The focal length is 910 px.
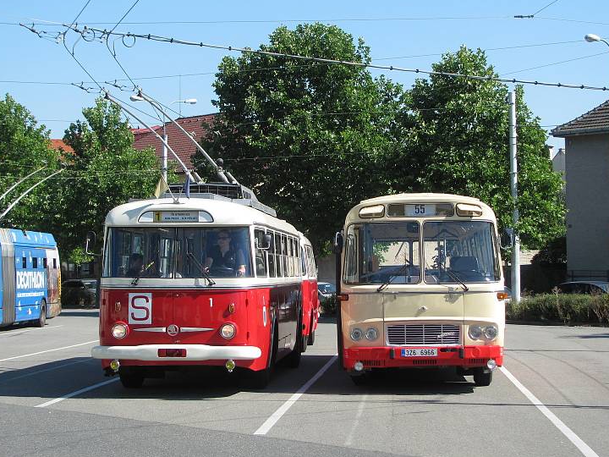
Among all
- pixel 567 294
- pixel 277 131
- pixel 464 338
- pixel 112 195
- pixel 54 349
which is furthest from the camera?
pixel 112 195

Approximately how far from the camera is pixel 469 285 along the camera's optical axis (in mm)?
12500

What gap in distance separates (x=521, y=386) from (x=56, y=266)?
26106mm

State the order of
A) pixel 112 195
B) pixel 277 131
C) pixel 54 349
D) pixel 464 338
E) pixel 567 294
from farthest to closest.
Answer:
pixel 112 195 > pixel 277 131 > pixel 567 294 > pixel 54 349 > pixel 464 338

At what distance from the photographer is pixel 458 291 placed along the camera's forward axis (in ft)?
40.8

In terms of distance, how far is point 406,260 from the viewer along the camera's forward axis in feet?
42.2

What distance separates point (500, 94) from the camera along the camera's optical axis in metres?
37.5

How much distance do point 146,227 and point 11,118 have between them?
49.7m

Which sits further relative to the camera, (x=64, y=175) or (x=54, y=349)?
(x=64, y=175)

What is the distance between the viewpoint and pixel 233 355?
11.9 m

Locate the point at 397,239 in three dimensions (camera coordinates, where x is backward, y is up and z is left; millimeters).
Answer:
(-12947, -162, -1313)

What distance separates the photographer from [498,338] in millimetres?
12413

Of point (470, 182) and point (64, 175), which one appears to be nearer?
point (470, 182)

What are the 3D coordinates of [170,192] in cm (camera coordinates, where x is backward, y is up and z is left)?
(-1378, 54, 202)

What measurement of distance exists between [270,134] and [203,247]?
27.7 m

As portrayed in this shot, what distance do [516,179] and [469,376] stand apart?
22.0 m

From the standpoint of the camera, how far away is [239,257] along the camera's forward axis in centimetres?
1251

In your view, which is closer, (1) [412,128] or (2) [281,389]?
(2) [281,389]

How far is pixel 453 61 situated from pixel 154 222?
26695mm

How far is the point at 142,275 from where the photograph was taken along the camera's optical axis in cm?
1231

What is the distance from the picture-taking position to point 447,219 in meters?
13.0

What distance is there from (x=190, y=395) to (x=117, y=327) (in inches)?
57.9

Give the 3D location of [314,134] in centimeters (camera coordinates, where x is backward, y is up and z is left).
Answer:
(-3934, 403, -42)
